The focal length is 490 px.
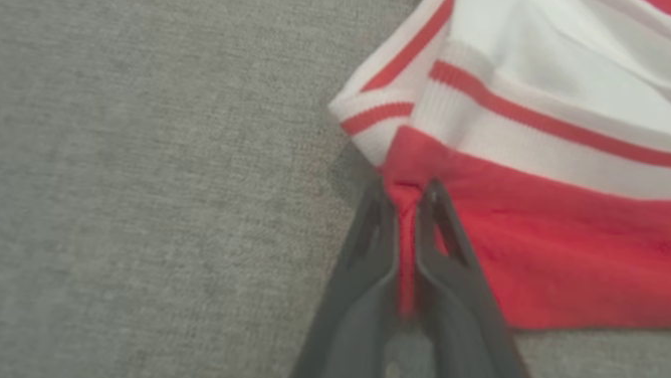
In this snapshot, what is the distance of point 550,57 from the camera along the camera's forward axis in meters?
0.11

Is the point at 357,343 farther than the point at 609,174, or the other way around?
the point at 609,174

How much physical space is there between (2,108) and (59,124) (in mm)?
15

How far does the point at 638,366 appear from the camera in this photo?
10.5 cm

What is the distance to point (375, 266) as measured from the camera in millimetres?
80

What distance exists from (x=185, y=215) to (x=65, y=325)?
31 millimetres

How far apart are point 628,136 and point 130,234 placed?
0.12 meters

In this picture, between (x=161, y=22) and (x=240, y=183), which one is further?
(x=161, y=22)

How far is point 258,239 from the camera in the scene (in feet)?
0.38

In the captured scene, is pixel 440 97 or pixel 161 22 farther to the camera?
pixel 161 22

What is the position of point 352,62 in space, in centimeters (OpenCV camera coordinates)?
(0.5, -3.6, 14.2)

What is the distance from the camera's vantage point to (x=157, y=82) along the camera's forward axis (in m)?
0.14

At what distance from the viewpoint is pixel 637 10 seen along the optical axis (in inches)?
5.17

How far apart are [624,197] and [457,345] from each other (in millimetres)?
68

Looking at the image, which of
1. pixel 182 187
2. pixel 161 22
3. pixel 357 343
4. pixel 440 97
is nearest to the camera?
pixel 357 343

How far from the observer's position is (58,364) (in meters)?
0.10

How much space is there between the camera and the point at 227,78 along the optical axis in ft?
0.45

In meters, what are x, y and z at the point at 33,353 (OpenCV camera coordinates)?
(-0.058, 0.032, 0.106)

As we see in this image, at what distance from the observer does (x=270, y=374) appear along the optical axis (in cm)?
10.5

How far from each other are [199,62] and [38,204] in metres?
0.05

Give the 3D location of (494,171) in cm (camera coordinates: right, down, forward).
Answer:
(3.6, -0.4, 10.7)

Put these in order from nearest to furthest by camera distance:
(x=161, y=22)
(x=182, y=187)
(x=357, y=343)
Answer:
1. (x=357, y=343)
2. (x=182, y=187)
3. (x=161, y=22)

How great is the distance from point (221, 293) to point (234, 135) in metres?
0.04
